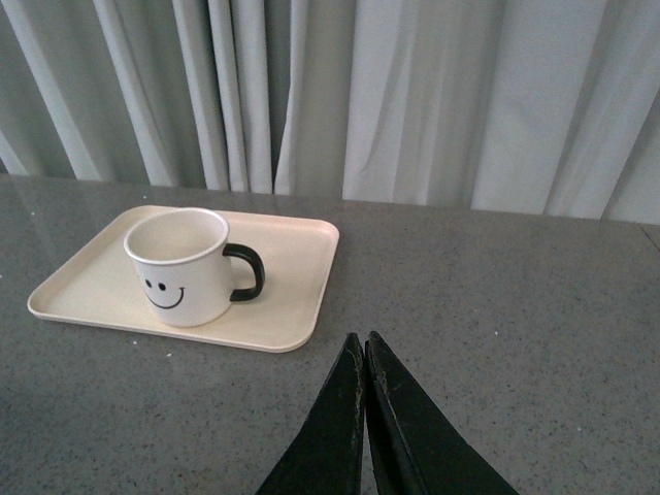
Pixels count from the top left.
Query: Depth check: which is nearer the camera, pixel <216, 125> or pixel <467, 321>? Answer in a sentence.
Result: Pixel <467, 321> is closer to the camera.
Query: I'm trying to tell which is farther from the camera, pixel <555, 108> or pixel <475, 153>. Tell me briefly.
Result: Farther: pixel <475, 153>
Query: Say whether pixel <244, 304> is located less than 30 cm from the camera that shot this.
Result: no
